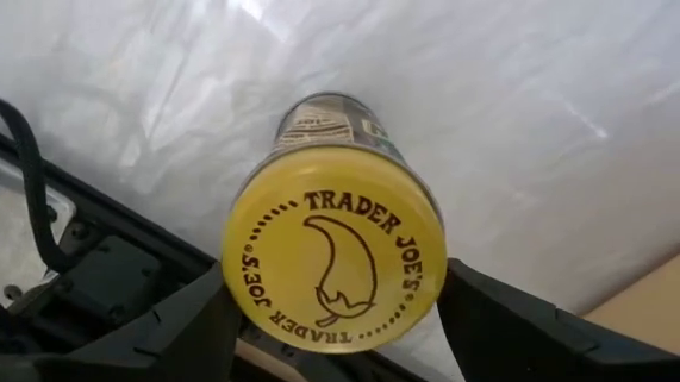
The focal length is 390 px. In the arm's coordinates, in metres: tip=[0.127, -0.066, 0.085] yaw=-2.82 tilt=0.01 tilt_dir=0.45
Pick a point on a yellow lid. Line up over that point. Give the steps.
Yellow lid: pixel (335, 265)
Going straight down, the gripper lands at: (338, 280)
Gap right in the picture: about -0.003 m
Gap up in the picture: about 0.018 m
Picture right, in the arm's axes = (cos(yaw), sin(yaw)) = (cos(-2.82), sin(-2.82)) = (-0.949, -0.316)
Picture up, in the arm's axes = (-sin(yaw), cos(yaw)) = (0.316, -0.949)
Move = gap right * picture right + gap up * picture up = -0.003 * (-0.949, -0.316) + 0.018 * (0.316, -0.949) = (0.009, -0.016) m
Goal = tip + move = (0.127, -0.066) + (0.009, -0.016) = (0.136, -0.082) m
Distance to move = sqrt(0.009^2 + (-0.016)^2) = 0.018 m
Lined up to begin with (within 0.02 m)? 0.018 < 0.02, so yes
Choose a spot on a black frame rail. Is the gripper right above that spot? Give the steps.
Black frame rail: pixel (135, 221)
Going straight down, the gripper lands at: (338, 280)
Gap right in the picture: about -0.095 m
Gap up in the picture: about -0.015 m (as if seen from straight overhead; perspective puts the point's pixel above the landing spot)
Picture right, in the arm's axes = (cos(yaw), sin(yaw)) = (cos(-2.82), sin(-2.82)) = (-0.949, -0.316)
Picture up, in the arm's axes = (-sin(yaw), cos(yaw)) = (0.316, -0.949)
Move = gap right * picture right + gap up * picture up = -0.095 * (-0.949, -0.316) + (-0.015) * (0.316, -0.949) = (0.085, 0.044) m
Goal = tip + move = (0.127, -0.066) + (0.085, 0.044) = (0.212, -0.022) m
Distance to move = sqrt(0.085^2 + 0.044^2) = 0.096 m
Lined up (within 0.02 m)? 0.096 >= 0.02, so no
